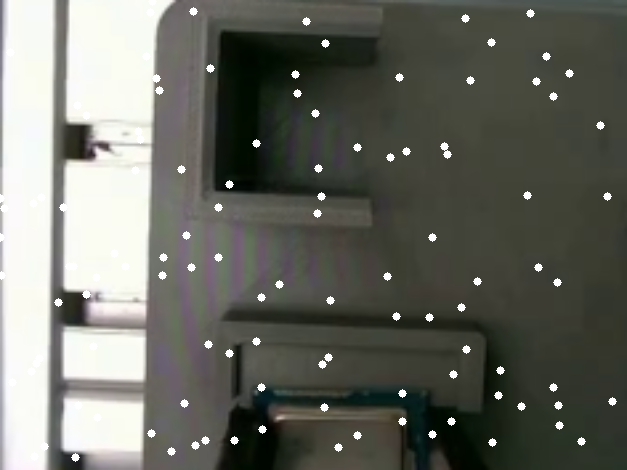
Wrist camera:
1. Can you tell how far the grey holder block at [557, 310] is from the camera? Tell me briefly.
Along the camera's viewing axis, the grey holder block at [557, 310] is 16.7 centimeters out.
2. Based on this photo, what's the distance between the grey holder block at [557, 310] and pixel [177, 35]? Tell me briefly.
The estimated distance from pixel [177, 35] to the grey holder block at [557, 310] is 10.6 centimeters.
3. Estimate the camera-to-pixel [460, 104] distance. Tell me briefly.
Pixel [460, 104] appears at a camera distance of 16.2 centimeters.
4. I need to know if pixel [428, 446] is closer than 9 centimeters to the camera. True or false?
False
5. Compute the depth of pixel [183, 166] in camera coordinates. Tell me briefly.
From the viewpoint of this photo, pixel [183, 166] is 16.4 centimeters away.
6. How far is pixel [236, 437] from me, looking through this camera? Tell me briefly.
The estimated depth of pixel [236, 437] from the camera is 14.6 centimeters.
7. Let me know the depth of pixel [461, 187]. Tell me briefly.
The camera sees pixel [461, 187] at a depth of 16.4 centimeters.
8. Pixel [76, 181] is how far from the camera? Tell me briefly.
Looking through the camera, pixel [76, 181] is about 17.2 centimeters away.
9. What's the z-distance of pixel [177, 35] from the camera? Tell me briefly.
Seen from the camera, pixel [177, 35] lies at a depth of 16.2 centimeters.
